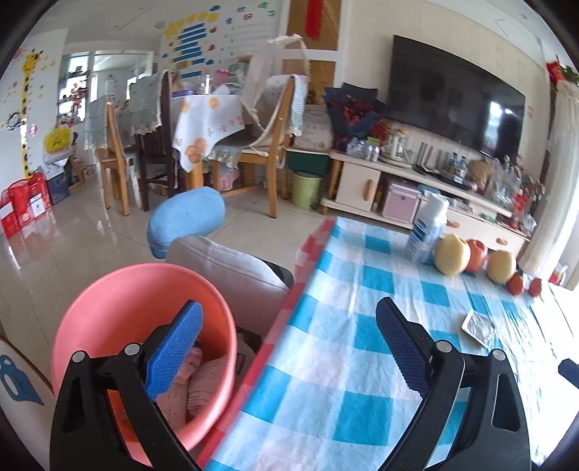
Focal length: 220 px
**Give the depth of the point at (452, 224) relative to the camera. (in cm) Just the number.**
123.0

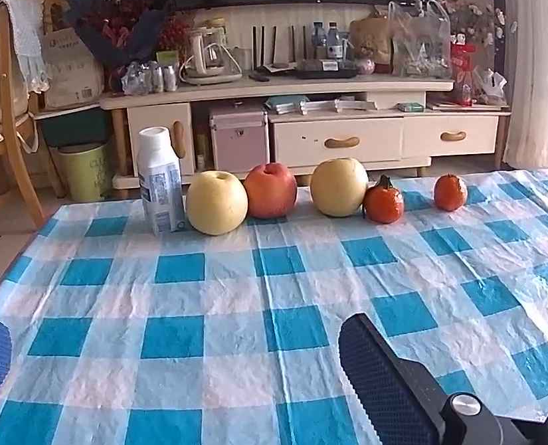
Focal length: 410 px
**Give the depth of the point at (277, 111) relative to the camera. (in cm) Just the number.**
156.7

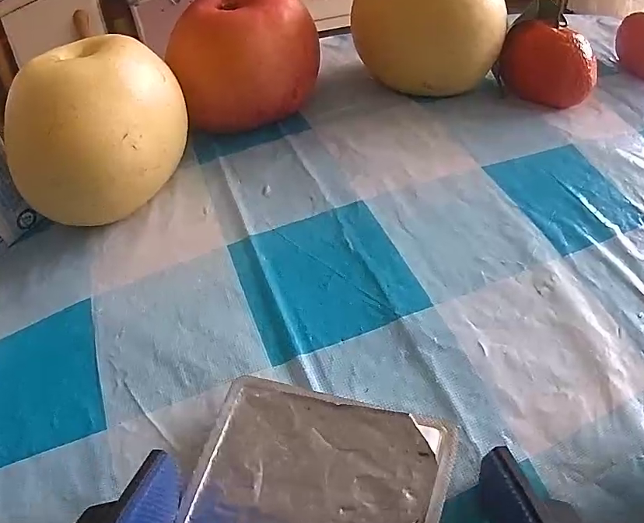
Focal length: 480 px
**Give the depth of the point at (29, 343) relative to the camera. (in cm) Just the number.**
15.6

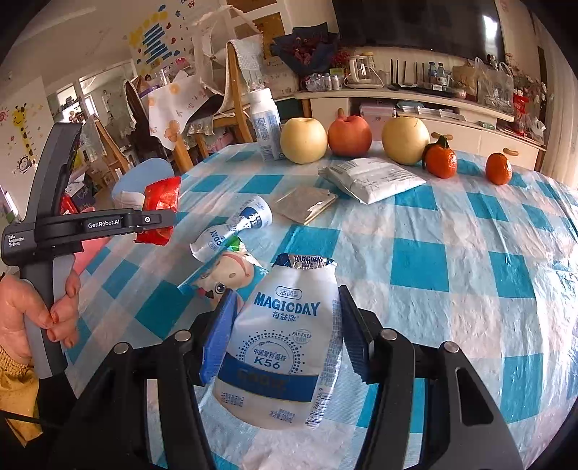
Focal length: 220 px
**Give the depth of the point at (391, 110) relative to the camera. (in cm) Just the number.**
101.5

